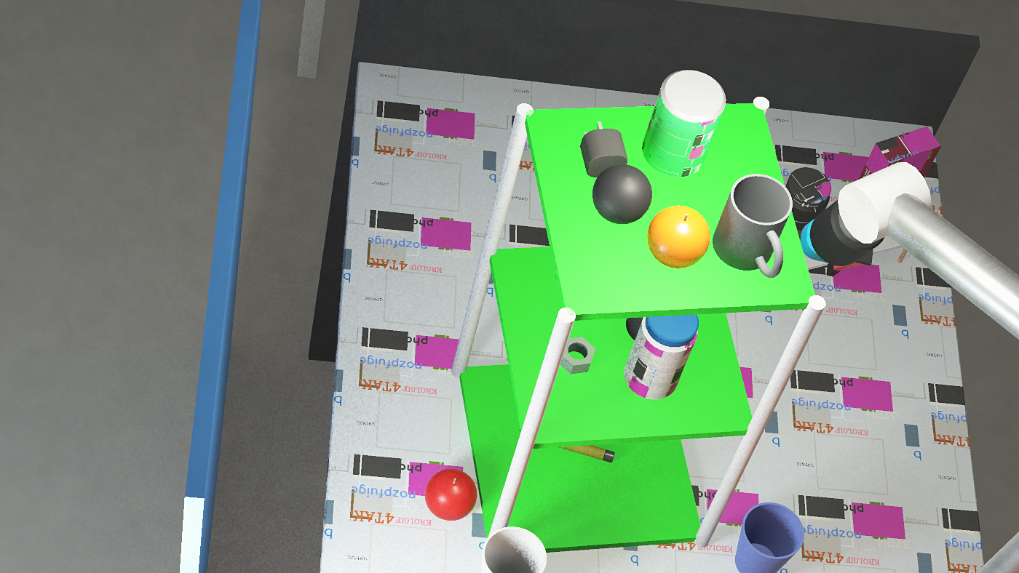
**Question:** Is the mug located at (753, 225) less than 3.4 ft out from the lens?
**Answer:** Nope.

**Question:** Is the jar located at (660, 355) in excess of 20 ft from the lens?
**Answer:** Nope.

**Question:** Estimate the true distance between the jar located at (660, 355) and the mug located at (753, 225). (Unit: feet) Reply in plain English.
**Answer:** Best guess: 0.9 ft.

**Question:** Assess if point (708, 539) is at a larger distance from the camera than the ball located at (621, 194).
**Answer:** Yep.

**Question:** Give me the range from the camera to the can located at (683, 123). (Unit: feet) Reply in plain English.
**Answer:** 7.9 ft.

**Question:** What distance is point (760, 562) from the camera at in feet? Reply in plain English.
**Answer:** About 9.2 ft.

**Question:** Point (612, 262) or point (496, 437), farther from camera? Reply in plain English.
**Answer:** Point (496, 437) is further away.

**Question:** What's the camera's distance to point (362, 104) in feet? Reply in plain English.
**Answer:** Point (362, 104) sits about 10.5 ft away.

